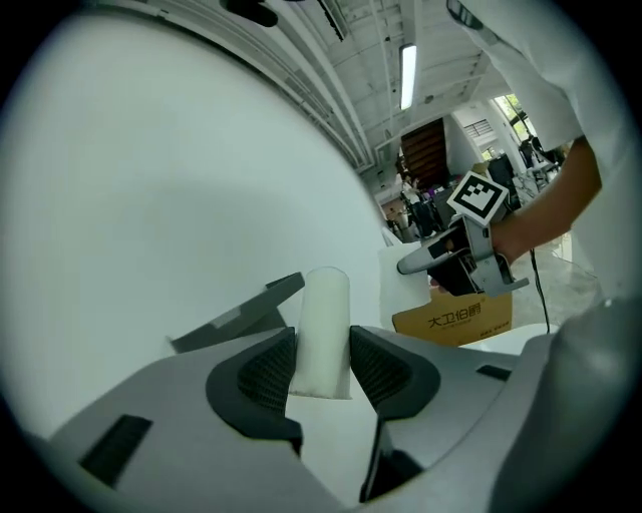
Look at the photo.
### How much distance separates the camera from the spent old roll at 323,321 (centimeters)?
Around 10.0 cm.

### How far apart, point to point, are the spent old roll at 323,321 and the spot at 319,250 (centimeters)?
Around 37.8 cm.

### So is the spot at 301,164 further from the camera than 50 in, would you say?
No.

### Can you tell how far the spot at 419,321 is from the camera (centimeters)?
Around 87.0 cm.

